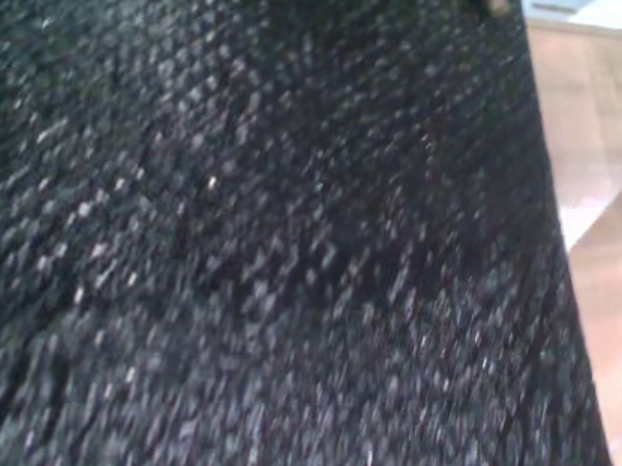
please estimate depth for point (558, 231)
Use m. Roughly is fine.
That's 0.38 meters.
With point (364, 433) as zero, what's the depth of point (233, 143)? Use m. Roughly is fine.
Around 0.06 meters deeper.
How far off is point (131, 240) from whoever took this picture? Use m. Roughly is fine.
0.32 meters, roughly.
Report the depth value at point (158, 294). Use m. Roughly is fine.
The camera is 0.31 meters from point (158, 294).
Tell me whether point (544, 33) is closer to the camera than point (284, 396). Return a boolean.
False
